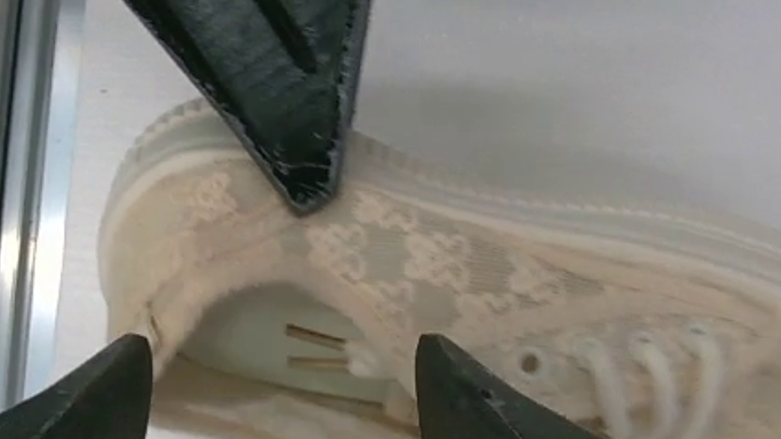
the sneaker at (555, 278) offset from the fingertips along pointing direction:
1.2 inches.
the sneaker at (555, 278) left/right of gripper:
Right.
